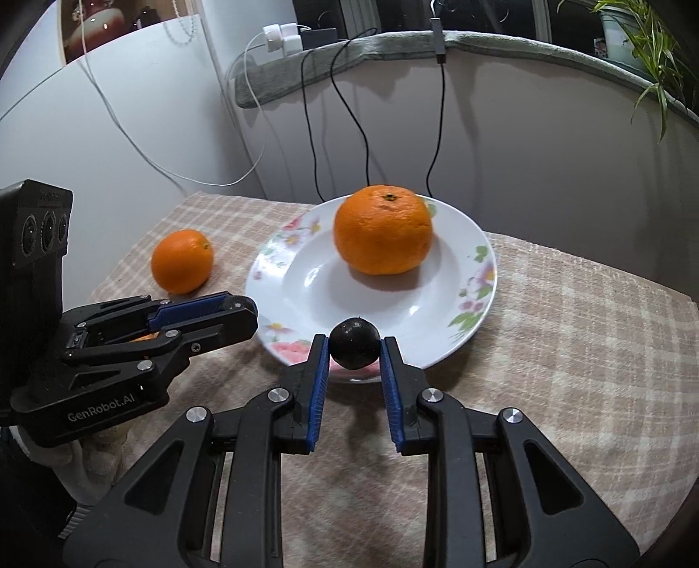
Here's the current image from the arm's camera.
### Tell me the move, in the camera's own directions (left/right, up/down, forward/back), that brings the floral white plate seen at (x=302, y=286) to where the large orange seen at (x=382, y=229) is. A rough figure will do.
58 mm right, then 38 mm up, then 40 mm back

### Given a maximum jaw aperture of 100 mm, is the large orange seen at (x=382, y=229) too wide to be grasped between the jaws?
no

